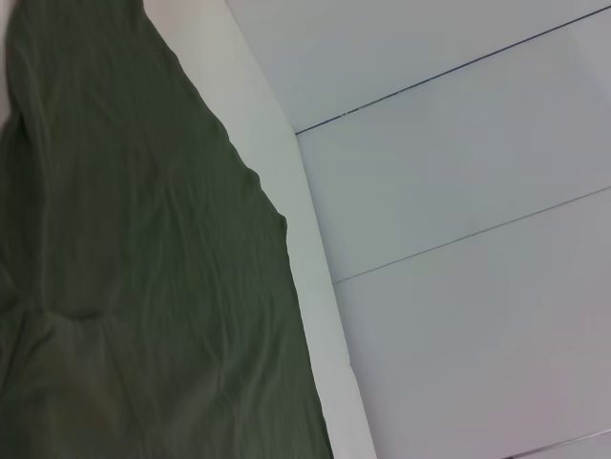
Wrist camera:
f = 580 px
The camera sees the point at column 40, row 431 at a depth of 9.1 inches.
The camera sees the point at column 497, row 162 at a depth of 43.4 inches.
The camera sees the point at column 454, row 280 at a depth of 40.0 inches.
